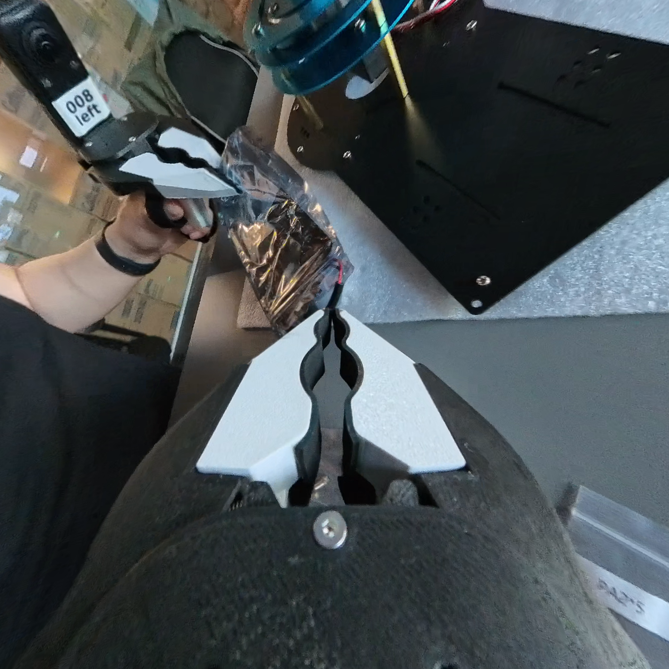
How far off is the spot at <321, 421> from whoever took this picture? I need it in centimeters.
17.0 cm
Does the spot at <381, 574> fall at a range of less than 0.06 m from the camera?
yes
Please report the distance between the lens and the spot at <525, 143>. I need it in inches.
5.5 in
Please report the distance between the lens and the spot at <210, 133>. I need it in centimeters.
130.6 cm
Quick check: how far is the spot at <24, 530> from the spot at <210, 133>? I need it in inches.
62.6 in
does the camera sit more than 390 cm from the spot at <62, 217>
no
